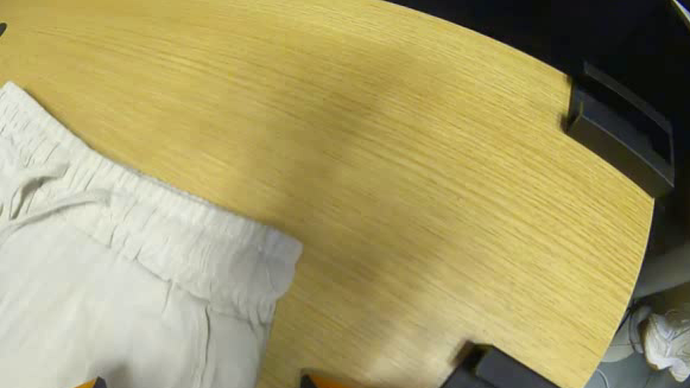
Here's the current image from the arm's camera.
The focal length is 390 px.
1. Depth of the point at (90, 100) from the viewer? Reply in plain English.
The z-distance from the camera to the point at (90, 100) is 0.212 meters.
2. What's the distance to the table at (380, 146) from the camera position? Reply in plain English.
The distance between the camera and the table at (380, 146) comes out to 0.195 meters.
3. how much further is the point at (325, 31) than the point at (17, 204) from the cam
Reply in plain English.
The depth gap between the point at (17, 204) and the farther point at (325, 31) is 0.081 meters.
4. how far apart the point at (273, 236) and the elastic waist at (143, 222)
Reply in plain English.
The estimated distance from the elastic waist at (143, 222) to the point at (273, 236) is 0.065 meters.
